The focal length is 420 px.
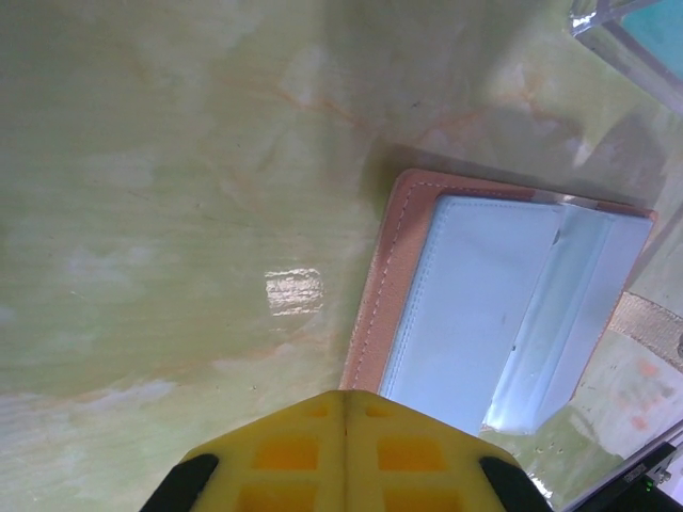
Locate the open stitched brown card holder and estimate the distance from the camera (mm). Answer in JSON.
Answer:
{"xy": [502, 309], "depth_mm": 135}

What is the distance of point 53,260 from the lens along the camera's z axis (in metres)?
0.071

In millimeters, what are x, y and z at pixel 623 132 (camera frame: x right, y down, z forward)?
(107, -47, 157)

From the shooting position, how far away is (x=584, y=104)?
137 mm

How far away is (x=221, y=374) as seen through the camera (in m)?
0.100

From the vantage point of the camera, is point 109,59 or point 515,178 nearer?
point 109,59

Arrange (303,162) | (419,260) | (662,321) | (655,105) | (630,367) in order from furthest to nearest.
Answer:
(630,367) > (662,321) > (655,105) > (419,260) > (303,162)

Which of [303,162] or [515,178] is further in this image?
[515,178]

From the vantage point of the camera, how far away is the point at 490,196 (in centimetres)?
11.6

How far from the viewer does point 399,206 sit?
10.3 centimetres

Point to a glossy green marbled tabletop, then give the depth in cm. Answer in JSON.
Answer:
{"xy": [160, 213], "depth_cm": 7.8}

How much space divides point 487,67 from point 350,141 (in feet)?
0.147

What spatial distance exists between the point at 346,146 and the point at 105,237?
0.171ft

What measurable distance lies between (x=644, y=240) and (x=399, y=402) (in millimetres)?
133

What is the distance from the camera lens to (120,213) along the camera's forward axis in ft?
0.244

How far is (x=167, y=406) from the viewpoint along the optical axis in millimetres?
95

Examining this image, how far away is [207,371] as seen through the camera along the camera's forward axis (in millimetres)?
97

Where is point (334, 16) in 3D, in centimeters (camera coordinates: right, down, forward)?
(-0.1, -4.7, 8.2)

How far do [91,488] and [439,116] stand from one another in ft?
0.390
